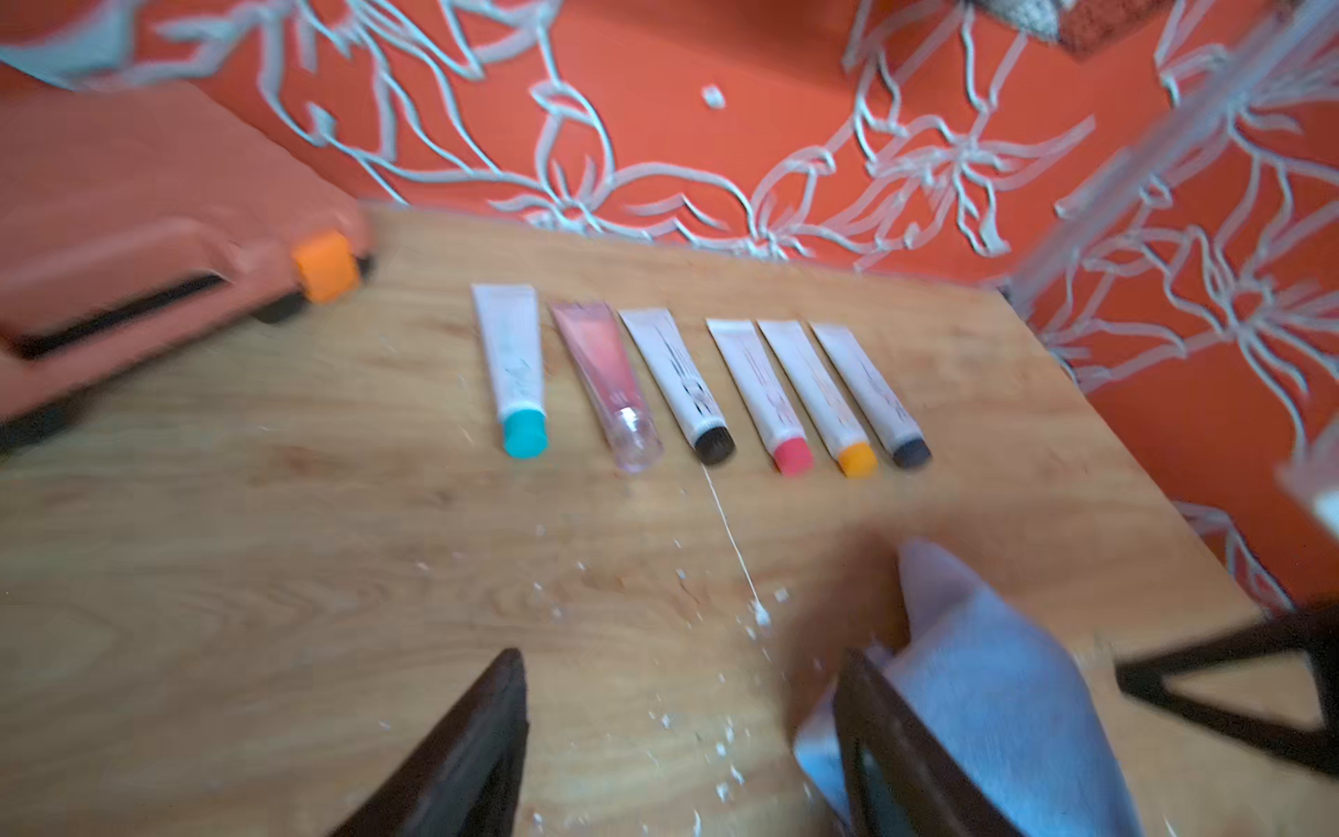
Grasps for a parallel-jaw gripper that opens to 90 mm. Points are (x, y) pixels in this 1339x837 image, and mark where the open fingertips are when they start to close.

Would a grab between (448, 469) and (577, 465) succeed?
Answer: No

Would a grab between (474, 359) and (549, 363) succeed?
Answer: Yes

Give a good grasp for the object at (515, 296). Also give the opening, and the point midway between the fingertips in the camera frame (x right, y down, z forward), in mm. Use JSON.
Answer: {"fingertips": [[462, 371], [562, 381]], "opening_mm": 72, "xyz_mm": [-119, -23, 351]}

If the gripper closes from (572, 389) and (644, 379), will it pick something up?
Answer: Yes

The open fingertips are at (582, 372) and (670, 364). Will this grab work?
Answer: No

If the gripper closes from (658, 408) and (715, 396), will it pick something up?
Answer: Yes

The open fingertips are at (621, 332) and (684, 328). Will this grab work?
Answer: No

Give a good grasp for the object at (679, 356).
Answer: [[666, 442], [718, 391]]

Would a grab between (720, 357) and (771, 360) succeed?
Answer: No

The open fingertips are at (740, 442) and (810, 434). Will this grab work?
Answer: Yes

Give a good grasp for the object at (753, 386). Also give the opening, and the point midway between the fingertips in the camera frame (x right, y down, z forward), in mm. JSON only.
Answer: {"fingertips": [[731, 421], [808, 421]], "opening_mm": 77, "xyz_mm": [85, 10, 403]}

